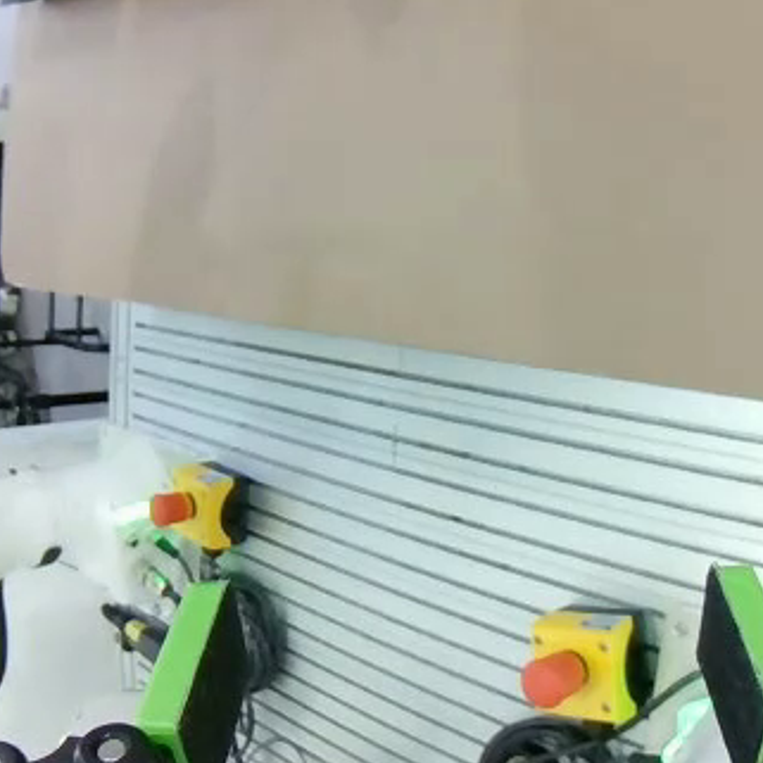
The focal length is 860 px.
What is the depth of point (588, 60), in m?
0.50
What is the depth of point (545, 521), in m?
0.70
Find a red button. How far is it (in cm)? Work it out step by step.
Position in the image: (550, 676)
Edge pixels: (522, 688), (586, 670)
Apparent size = √((586 - 522)² + (688 - 670)²) = 66 px
True size ≈ 4.9 cm
Depth = focal length · true size / apparent size = 860 · 4.9 / 66 = 63.8 cm
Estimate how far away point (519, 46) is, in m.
0.53
